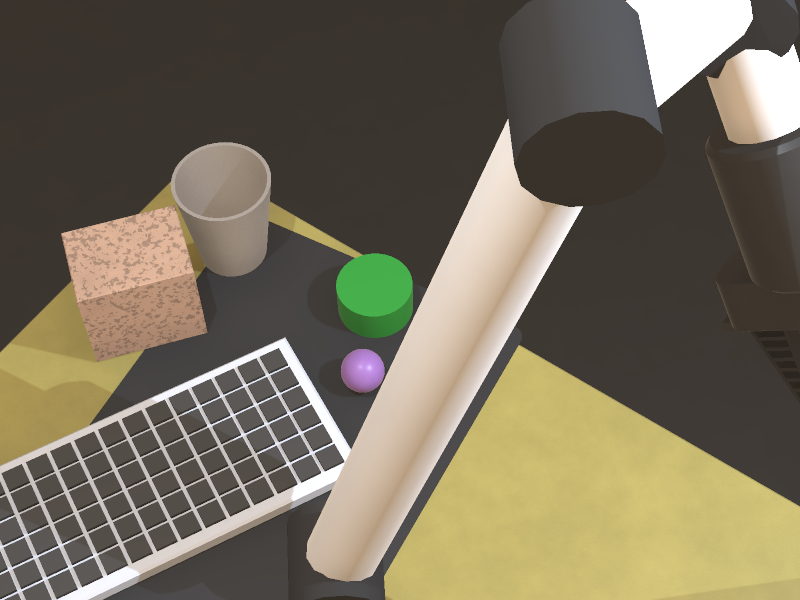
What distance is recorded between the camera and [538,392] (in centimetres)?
120.4

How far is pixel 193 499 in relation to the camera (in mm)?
1140

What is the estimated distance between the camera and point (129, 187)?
2.089m

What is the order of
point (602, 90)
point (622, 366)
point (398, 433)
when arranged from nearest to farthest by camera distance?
point (602, 90)
point (398, 433)
point (622, 366)

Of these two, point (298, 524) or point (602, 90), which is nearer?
point (602, 90)

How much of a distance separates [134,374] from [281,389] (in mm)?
120

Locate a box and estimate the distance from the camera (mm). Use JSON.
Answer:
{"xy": [134, 283], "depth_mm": 1166}

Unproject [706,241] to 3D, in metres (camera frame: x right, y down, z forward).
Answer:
(0.391, -0.075, 2.019)

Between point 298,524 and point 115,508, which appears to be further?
point 115,508

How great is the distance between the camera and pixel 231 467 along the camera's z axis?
1.157m

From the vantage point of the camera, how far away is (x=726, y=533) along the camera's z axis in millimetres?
1135

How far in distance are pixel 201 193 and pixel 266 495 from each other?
262mm

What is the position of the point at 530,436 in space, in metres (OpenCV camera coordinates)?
(0.098, 0.102, 1.183)

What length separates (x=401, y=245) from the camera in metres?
2.026

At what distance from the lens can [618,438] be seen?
1180 mm

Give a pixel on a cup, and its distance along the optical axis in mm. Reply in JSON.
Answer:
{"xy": [223, 194], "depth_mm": 1270}

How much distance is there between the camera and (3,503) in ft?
3.745

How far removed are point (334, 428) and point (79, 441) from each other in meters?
0.189

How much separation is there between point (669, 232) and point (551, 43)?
1478 mm
